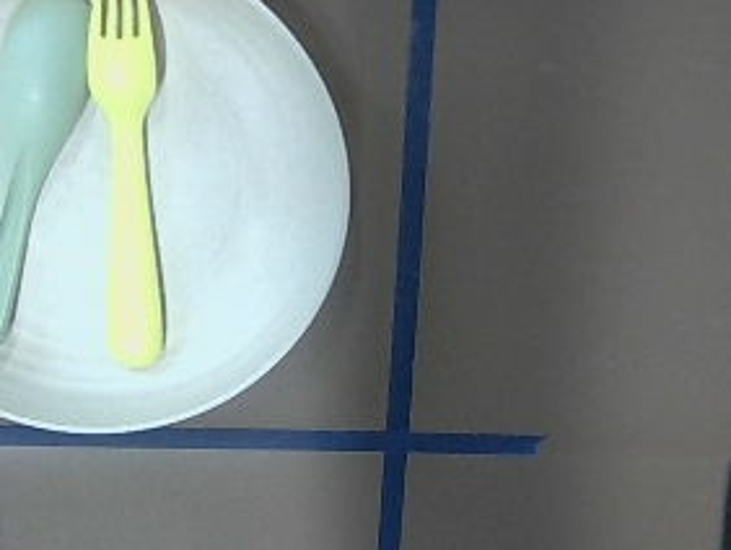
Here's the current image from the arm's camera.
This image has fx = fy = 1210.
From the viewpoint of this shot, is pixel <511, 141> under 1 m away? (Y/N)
Y
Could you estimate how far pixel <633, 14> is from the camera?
0.466 m
